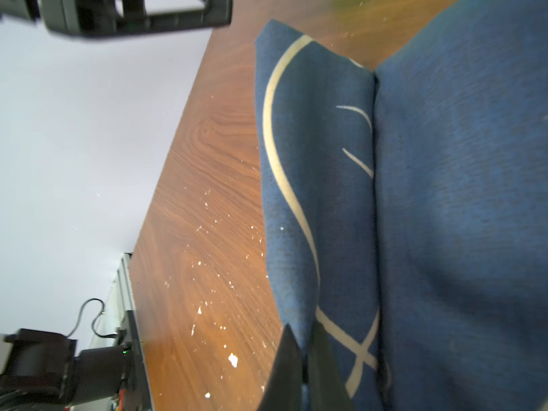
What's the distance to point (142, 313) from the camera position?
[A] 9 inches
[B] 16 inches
[B]
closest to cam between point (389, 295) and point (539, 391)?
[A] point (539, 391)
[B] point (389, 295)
[A]
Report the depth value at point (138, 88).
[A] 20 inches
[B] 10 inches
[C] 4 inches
[A]
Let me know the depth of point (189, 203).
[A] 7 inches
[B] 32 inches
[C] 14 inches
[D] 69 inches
[C]
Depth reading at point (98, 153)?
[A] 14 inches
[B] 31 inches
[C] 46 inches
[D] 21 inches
[D]
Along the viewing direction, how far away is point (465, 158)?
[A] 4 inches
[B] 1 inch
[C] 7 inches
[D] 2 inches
[A]
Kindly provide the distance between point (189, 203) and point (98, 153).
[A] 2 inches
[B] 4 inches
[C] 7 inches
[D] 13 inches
[D]
